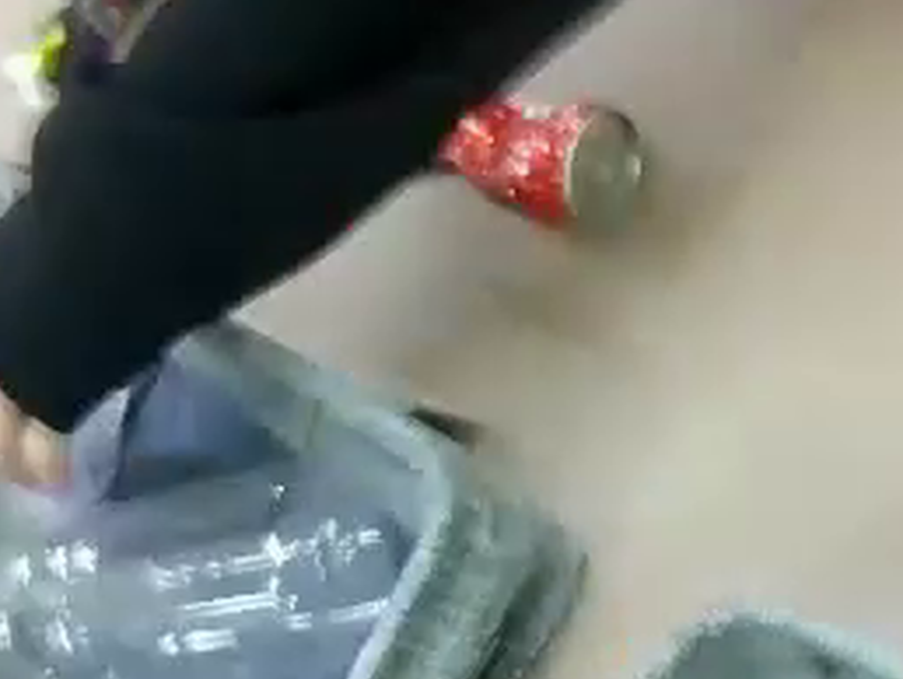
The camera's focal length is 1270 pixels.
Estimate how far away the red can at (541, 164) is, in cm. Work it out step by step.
Real size ~ 5.0 cm
Endpoints: (532, 222), (551, 105)
Apparent size = sqrt((551 - 532)**2 + (222 - 105)**2) = 119 px
Depth = focal length * real size / apparent size = 1270 * 5.0 / 119 = 53.4 cm
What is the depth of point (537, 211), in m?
0.523
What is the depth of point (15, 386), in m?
0.457
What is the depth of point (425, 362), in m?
0.555
